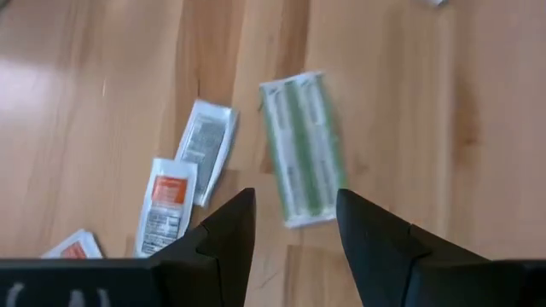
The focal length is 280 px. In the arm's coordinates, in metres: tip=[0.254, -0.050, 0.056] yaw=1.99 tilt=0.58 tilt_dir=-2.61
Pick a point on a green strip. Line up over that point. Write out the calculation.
Green strip: at (302, 141)
Where the gripper would land: (299, 209)
Error right in the picture ≈ 0.003 m
Error up in the picture ≈ 0.040 m
Picture right, in the arm's axes = (cos(yaw), sin(yaw)) = (cos(1.99), sin(1.99)) = (-0.407, 0.913)
Picture up, in the arm's axes = (-sin(yaw), cos(yaw)) = (-0.913, -0.407)
Move = error right × picture right + error up × picture up = 0.003 × (-0.407, 0.913) + 0.040 × (-0.913, -0.407) = (-0.038, -0.014) m
New position = tip + move = (0.254, -0.050) + (-0.038, -0.014) = (0.216, -0.064) m
Distance to move = √((-0.038)² + (-0.014)²) = 0.040 m
Lined up before the move (within 0.02 m)? 0.040 ≥ 0.02, so no
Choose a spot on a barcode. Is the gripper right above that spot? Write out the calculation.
Barcode: at (162, 223)
Where the gripper would land: (299, 209)
Error right in the picture ≈ -0.084 m
Error up in the picture ≈ -0.007 m
Picture right, in the arm's axes = (cos(yaw), sin(yaw)) = (cos(1.99), sin(1.99)) = (-0.407, 0.913)
Picture up, in the arm's axes = (-sin(yaw), cos(yaw)) = (-0.913, -0.407)
Move = error right × picture right + error up × picture up = -0.084 × (-0.407, 0.913) + (-0.007) × (-0.913, -0.407) = (0.041, -0.074) m
New position = tip + move = (0.254, -0.050) + (0.041, -0.074) = (0.295, -0.124) m
Distance to move = √(0.041² + (-0.074)²) = 0.085 m
Lined up (within 0.02 m)? 0.085 ≥ 0.02, so no
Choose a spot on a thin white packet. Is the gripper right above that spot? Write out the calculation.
Thin white packet: at (78, 247)
Where the gripper would land: (299, 209)
Error right in the picture ≈ -0.140 m
Error up in the picture ≈ -0.023 m
Picture right, in the arm's axes = (cos(yaw), sin(yaw)) = (cos(1.99), sin(1.99)) = (-0.407, 0.913)
Picture up, in the arm's axes = (-sin(yaw), cos(yaw)) = (-0.913, -0.407)
Move = error right × picture right + error up × picture up = -0.140 × (-0.407, 0.913) + (-0.023) × (-0.913, -0.407) = (0.078, -0.118) m
New position = tip + move = (0.254, -0.050) + (0.078, -0.118) = (0.332, -0.168) m
Distance to move = √(0.078² + (-0.118)²) = 0.141 m
Lined up (within 0.02 m)? 0.141 ≥ 0.02, so no
